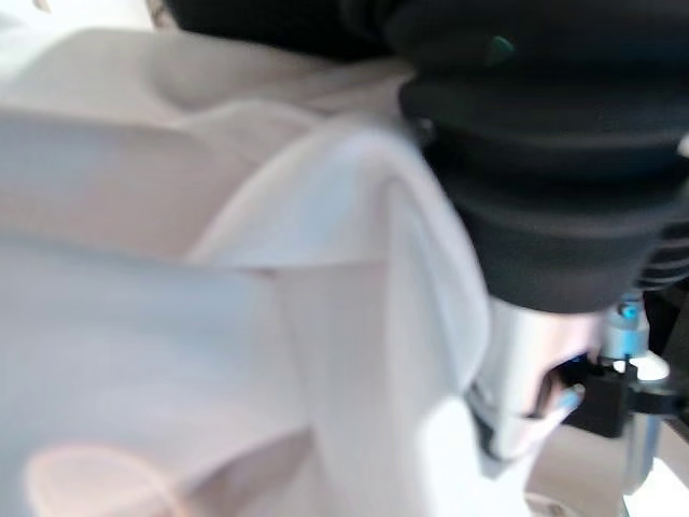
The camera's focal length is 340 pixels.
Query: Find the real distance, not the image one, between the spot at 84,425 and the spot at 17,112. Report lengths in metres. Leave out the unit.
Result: 0.083
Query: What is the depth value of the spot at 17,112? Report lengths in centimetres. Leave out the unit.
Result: 8.5
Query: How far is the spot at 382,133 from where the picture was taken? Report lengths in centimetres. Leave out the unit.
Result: 6.8
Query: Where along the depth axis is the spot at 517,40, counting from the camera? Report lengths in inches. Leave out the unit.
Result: 2.0
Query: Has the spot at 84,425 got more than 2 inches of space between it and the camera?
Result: yes
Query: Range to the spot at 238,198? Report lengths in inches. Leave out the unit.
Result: 3.1
